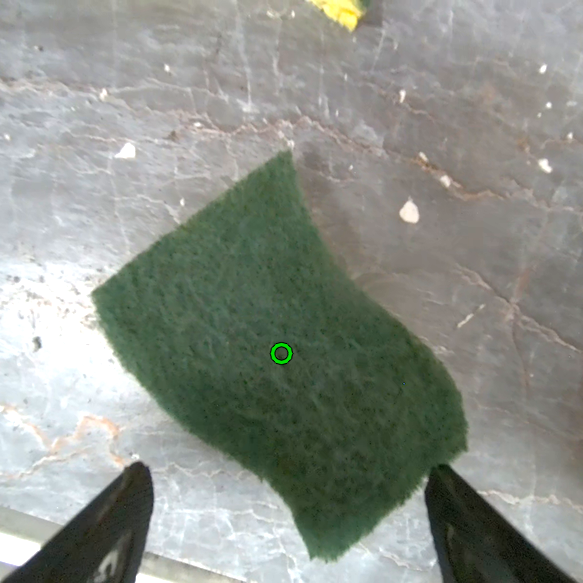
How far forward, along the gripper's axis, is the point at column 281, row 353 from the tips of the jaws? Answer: 0.018 m
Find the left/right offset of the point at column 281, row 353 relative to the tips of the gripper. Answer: 0.005 m left
